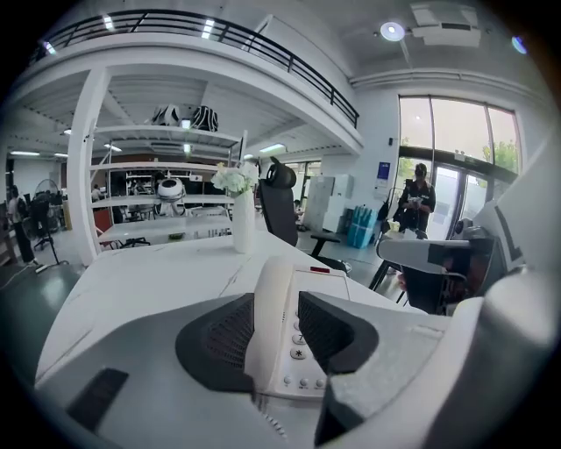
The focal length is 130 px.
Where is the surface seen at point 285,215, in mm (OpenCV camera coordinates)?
(35, -62, 849)

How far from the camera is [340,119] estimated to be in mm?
2200

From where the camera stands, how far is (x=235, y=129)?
3076 mm

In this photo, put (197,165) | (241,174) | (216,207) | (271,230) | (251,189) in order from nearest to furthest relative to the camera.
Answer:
1. (241,174)
2. (251,189)
3. (271,230)
4. (197,165)
5. (216,207)

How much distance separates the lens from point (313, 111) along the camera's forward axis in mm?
1858

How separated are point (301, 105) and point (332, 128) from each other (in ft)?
2.985

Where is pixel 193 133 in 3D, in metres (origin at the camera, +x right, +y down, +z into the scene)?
(-0.996, -1.052, 1.186)

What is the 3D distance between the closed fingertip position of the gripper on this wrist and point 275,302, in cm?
6.4

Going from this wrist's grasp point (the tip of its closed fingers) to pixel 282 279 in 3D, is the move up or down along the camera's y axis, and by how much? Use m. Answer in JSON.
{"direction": "down", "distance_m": 0.028}

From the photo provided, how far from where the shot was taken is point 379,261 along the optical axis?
2129 mm

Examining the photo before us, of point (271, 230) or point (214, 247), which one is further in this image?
point (271, 230)

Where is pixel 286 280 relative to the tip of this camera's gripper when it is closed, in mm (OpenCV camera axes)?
(1, 29, 78)

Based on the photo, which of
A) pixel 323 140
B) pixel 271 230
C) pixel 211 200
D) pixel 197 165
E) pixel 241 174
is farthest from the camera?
pixel 323 140

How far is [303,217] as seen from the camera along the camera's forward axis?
176.69 inches

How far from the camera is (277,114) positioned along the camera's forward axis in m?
2.329

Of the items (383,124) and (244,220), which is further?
(383,124)

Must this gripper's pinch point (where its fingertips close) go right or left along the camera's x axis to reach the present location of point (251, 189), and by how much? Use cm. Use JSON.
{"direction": "left", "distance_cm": 9.1}

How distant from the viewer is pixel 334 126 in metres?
2.250

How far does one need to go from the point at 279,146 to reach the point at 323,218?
250.1 centimetres

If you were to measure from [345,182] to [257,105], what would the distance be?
2.805 metres

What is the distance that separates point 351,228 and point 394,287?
4.958 ft

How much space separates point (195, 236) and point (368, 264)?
344.5 centimetres

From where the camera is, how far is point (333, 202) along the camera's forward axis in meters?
3.531

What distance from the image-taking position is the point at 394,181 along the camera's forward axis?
8.478ft

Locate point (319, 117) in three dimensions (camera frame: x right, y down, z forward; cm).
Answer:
(71.9, -194.8, 197.2)

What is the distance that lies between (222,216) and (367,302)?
232.4 cm
